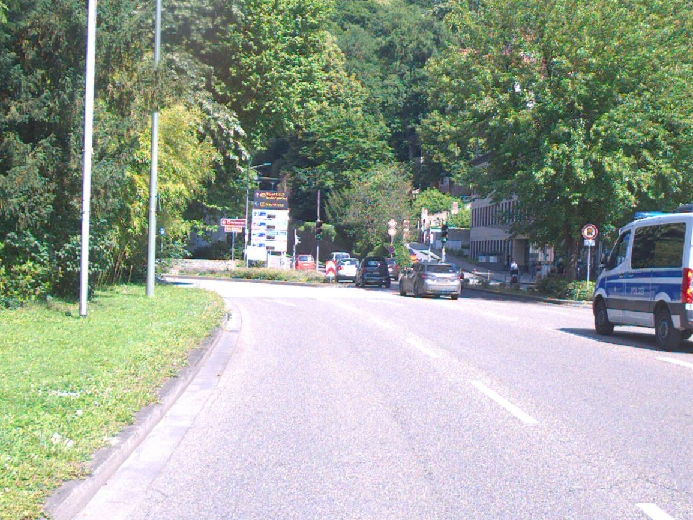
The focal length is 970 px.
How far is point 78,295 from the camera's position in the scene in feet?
73.5

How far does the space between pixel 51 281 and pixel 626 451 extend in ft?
51.8

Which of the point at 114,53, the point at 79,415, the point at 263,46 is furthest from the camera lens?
the point at 263,46

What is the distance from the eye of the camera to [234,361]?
14.1 metres

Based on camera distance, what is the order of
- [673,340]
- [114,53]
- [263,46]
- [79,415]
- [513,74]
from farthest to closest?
[263,46] > [513,74] > [114,53] > [673,340] > [79,415]

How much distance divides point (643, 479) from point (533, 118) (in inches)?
1312

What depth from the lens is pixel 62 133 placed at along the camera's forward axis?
2016cm

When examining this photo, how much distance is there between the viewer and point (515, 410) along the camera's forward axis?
9.55 m

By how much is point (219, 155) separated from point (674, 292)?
101 ft

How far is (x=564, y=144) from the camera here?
3899cm

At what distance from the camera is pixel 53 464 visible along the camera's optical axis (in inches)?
245

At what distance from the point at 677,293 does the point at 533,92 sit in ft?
76.4

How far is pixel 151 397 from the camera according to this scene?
30.4ft

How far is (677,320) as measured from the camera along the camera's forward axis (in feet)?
52.8

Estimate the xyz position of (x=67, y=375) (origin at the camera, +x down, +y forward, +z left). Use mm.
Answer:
(1137, 10120, 2882)

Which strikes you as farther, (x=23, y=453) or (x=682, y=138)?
(x=682, y=138)

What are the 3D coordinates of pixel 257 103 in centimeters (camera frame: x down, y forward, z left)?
(-1082, 7060, 651)

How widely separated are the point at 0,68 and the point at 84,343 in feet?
23.6

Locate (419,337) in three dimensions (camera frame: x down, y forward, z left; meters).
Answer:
(1.39, 18.34, -1.38)

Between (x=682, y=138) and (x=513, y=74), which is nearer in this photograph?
(x=682, y=138)

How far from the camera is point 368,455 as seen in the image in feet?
24.4

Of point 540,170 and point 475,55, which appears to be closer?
point 540,170

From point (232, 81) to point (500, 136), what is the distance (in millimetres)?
31531
